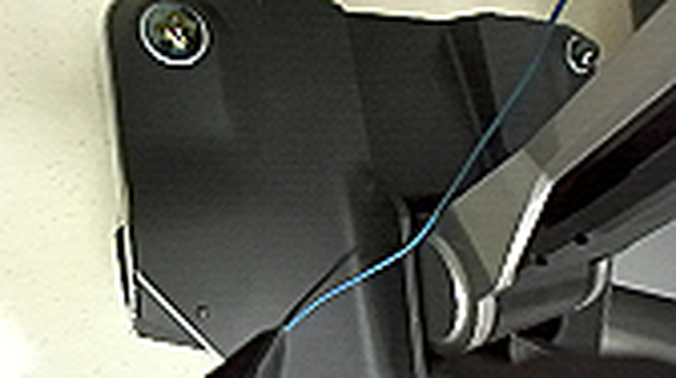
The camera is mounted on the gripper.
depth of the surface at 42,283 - 51.0cm
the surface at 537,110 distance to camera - 49.0cm
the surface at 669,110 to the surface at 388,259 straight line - 20.5cm
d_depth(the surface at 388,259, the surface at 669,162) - 11.5cm
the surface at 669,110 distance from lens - 20.2cm
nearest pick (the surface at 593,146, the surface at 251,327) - The surface at 593,146
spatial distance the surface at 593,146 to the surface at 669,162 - 3.5cm
